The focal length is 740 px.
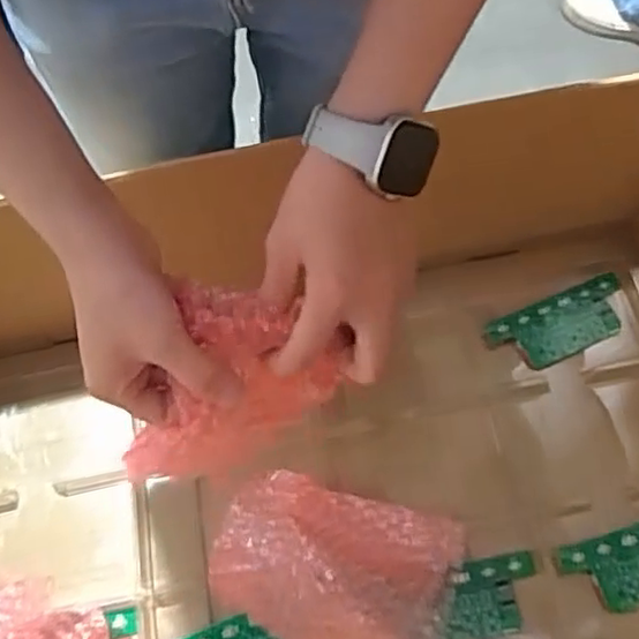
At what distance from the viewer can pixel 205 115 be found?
1.976ft

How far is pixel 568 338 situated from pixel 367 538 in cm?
25.7

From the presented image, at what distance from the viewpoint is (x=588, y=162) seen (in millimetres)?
710

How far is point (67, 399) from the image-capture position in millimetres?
695

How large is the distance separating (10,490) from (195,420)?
0.326 m

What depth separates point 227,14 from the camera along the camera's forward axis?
462 mm

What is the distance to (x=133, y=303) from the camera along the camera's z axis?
0.374 metres

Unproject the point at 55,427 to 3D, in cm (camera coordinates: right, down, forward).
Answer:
(-23.8, 9.4, 67.7)

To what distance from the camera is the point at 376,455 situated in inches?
28.23

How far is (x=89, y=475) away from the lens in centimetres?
67.8

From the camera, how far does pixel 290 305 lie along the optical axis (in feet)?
1.315

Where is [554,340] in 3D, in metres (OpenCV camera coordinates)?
(0.211, 0.016, 0.671)

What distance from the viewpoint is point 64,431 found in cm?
67.8

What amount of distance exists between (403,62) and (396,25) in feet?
0.058

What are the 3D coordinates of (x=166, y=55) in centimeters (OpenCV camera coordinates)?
(-11.0, -19.0, 51.1)
